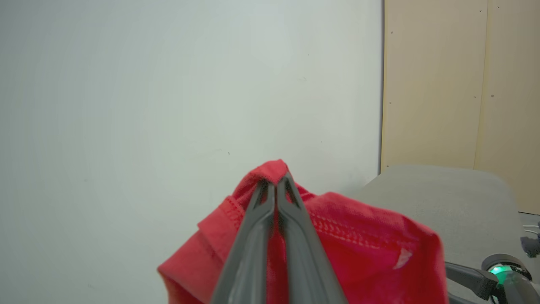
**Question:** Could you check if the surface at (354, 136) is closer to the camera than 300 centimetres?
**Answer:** Yes

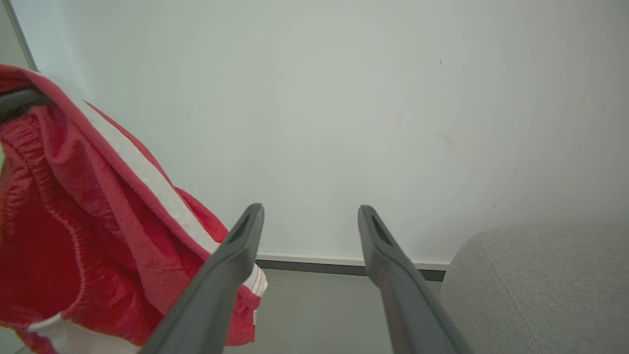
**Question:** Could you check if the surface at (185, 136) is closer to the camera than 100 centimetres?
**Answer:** Yes

